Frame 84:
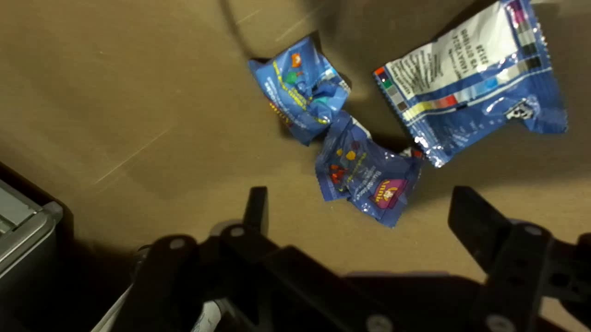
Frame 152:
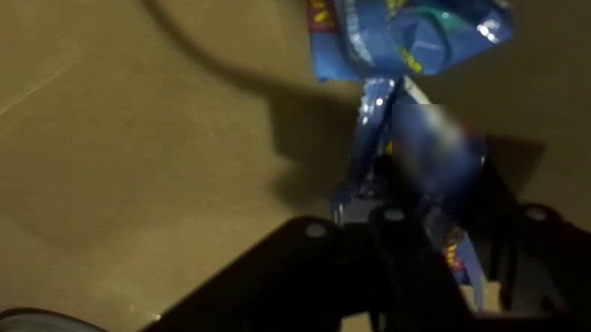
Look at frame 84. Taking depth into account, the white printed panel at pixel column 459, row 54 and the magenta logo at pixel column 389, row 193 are 9.6 centimetres apart.
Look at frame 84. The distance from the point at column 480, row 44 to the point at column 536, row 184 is 10.1 centimetres.
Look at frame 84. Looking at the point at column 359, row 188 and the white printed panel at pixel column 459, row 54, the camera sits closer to the white printed panel at pixel column 459, row 54.
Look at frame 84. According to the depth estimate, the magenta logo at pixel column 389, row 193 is 22.5 centimetres from the camera.
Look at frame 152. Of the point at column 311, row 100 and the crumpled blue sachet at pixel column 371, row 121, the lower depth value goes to the crumpled blue sachet at pixel column 371, row 121.
